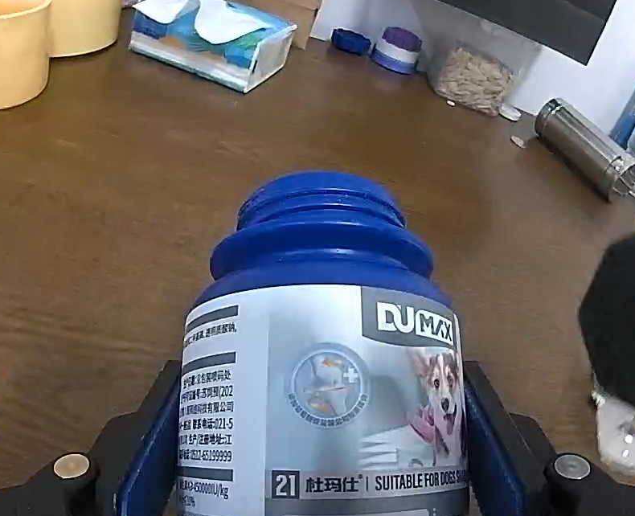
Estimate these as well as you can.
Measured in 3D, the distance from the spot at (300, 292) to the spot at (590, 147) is fifty-eight centimetres.
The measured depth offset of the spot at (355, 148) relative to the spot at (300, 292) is thirty-three centimetres.
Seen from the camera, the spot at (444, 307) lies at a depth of ten centimetres.
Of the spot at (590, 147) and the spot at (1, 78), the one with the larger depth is the spot at (590, 147).
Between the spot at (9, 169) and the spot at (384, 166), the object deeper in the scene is the spot at (384, 166).
